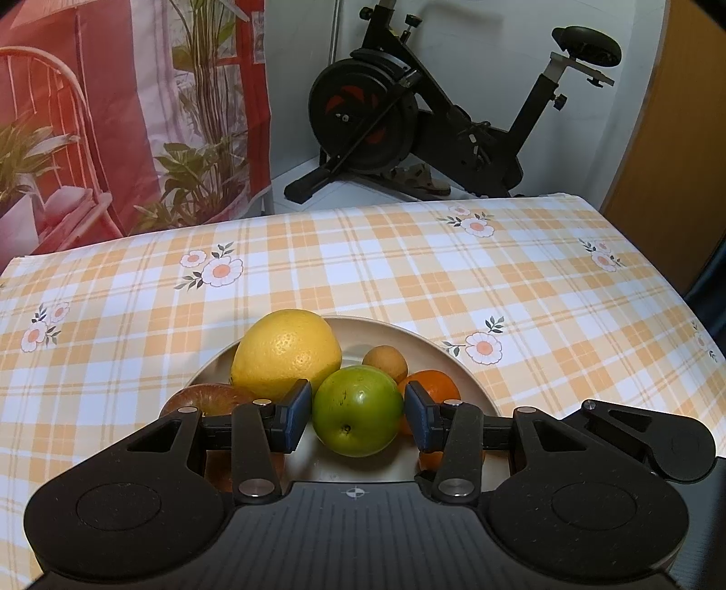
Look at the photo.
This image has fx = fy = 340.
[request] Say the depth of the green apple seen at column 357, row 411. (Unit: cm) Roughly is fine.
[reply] ~14 cm.
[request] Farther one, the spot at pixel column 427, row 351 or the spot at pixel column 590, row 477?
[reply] The spot at pixel column 427, row 351.
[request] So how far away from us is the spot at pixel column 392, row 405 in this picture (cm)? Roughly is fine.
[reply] ~14 cm.
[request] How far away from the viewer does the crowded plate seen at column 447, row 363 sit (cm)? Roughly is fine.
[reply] ~20 cm.
